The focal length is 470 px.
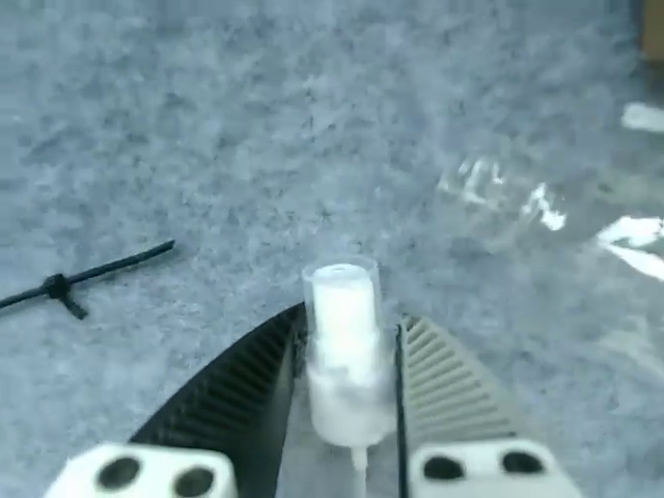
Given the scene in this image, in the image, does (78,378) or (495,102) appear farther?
(78,378)

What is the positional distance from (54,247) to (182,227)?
1.30 inches

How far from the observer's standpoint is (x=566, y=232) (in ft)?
0.341

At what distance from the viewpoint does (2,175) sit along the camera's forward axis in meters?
0.108

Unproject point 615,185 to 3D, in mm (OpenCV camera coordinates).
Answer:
(60, -13, 99)

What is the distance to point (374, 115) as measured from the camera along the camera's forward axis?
0.096 m

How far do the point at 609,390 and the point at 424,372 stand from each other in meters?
0.056

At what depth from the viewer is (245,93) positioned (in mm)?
96

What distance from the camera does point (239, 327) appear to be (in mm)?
121

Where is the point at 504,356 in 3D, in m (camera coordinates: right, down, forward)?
(0.044, 0.027, 0.119)

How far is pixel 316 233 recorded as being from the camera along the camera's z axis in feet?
0.355

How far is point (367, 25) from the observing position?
0.294ft

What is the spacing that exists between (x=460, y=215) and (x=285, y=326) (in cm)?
5.1

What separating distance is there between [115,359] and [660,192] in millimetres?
138

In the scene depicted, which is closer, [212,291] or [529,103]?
[529,103]

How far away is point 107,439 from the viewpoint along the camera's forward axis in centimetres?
14.0

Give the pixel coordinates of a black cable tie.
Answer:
(56, 285)
